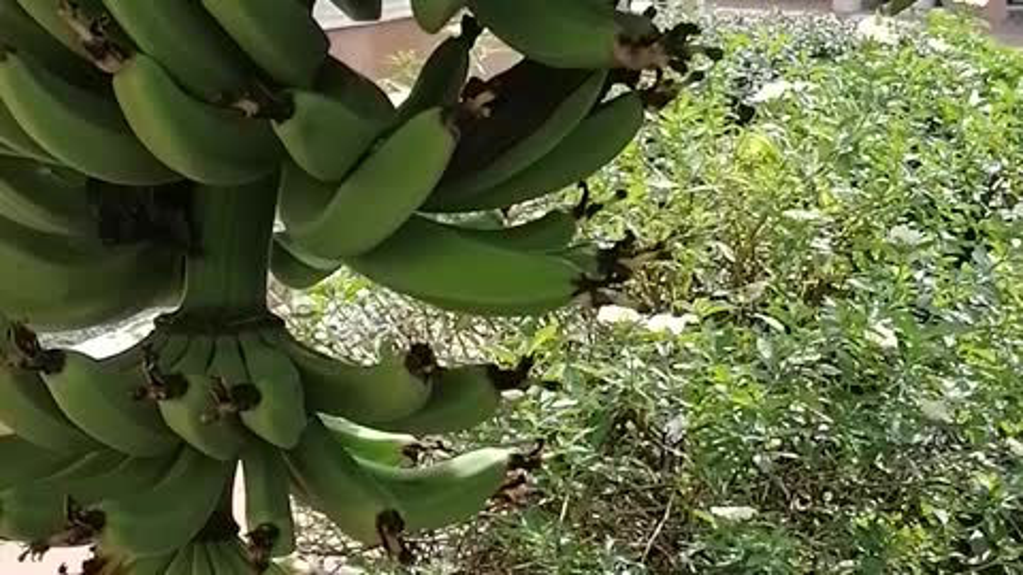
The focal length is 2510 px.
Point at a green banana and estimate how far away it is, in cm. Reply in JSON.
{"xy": [469, 271], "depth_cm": 128.8}
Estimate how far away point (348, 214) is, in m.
1.253
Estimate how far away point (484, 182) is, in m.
1.322
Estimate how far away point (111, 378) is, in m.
1.296
